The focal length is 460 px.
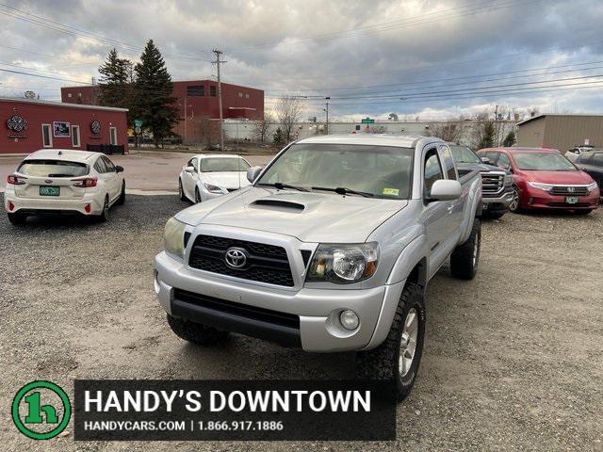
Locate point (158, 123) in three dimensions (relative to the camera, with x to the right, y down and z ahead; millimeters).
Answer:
(-18562, -13293, 59188)

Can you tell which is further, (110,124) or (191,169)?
(110,124)

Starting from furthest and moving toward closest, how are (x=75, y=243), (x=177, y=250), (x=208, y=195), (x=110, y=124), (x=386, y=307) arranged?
(x=110, y=124)
(x=208, y=195)
(x=75, y=243)
(x=177, y=250)
(x=386, y=307)

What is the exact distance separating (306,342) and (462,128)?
69383 millimetres

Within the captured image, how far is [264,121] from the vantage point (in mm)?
71812

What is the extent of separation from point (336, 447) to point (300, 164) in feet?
8.36

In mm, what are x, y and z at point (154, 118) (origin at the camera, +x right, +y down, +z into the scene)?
(-18971, -13969, 58938)

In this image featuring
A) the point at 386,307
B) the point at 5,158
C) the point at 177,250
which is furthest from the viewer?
the point at 5,158

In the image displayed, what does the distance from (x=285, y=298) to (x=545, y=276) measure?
5.20 meters

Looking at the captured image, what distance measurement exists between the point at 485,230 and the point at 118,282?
7633 mm

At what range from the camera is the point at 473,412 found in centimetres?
310

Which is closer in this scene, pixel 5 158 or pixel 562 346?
pixel 562 346

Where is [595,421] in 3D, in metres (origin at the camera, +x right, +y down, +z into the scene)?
(1.95, 1.30, 3.02)

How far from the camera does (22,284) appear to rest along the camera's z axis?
18.3 ft

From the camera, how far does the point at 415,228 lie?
336 cm

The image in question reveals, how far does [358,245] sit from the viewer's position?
277 centimetres

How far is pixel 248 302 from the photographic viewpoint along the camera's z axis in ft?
9.25

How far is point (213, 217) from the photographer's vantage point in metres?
3.21

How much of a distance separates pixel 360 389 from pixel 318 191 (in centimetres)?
162

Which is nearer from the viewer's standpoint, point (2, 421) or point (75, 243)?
point (2, 421)

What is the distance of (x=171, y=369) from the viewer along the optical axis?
360 centimetres

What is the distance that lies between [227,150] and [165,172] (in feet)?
111

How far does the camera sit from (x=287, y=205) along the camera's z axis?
3.38m
